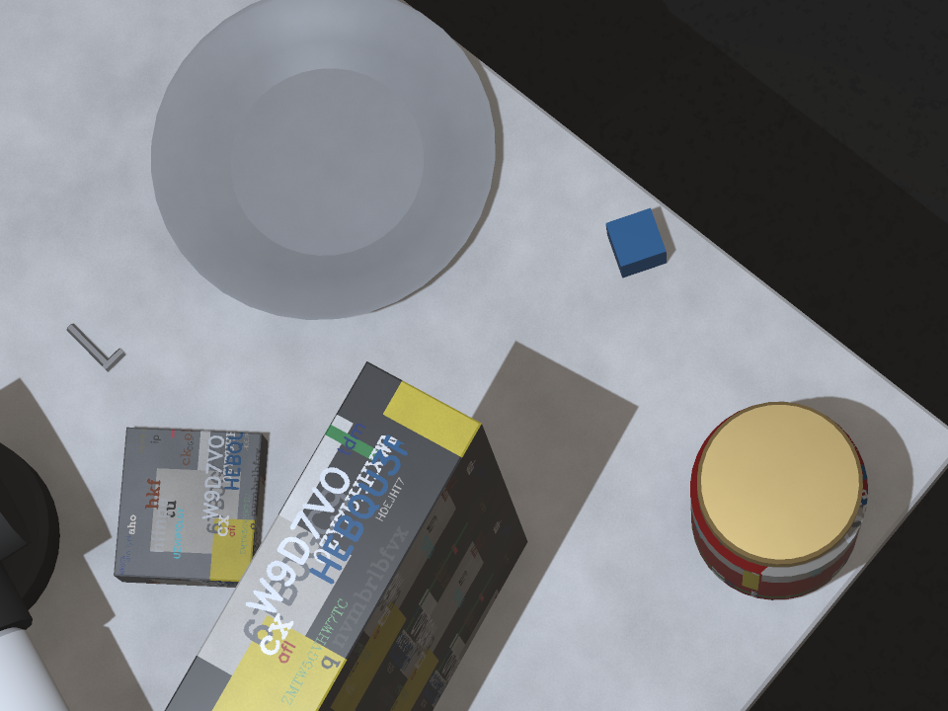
Estimate the camera's range to the block seen at 636,243.
Options: 0.89 m | 1.54 m
=> 1.54 m
How far back from the lens is the hex key seen at 95,350?
Options: 1.57 m | 3.18 m | 6.44 m
=> 1.57 m
Is the distance from the camera to the spot at 39,515 smaller than the distance from the camera to the spot at 483,432?
Options: Yes | No
=> No
I'd like to know the distance between the plate seen at 323,155 and the block seen at 636,243.
Options: 0.71 m | 0.36 m | 1.40 m | 0.18 m
=> 0.18 m
At what distance from the camera does the plate seen at 323,155 appear?
Options: 1.58 m | 2.49 m
=> 1.58 m
